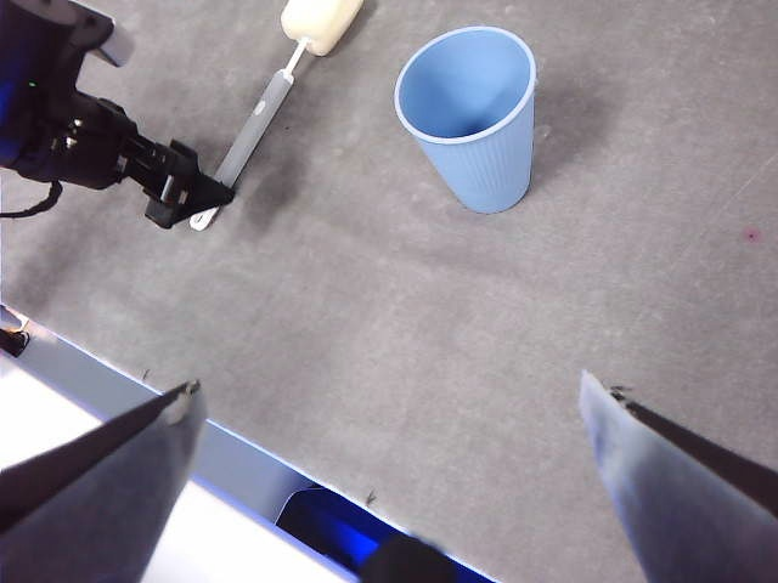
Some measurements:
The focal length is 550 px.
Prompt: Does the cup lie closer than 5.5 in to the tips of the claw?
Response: no

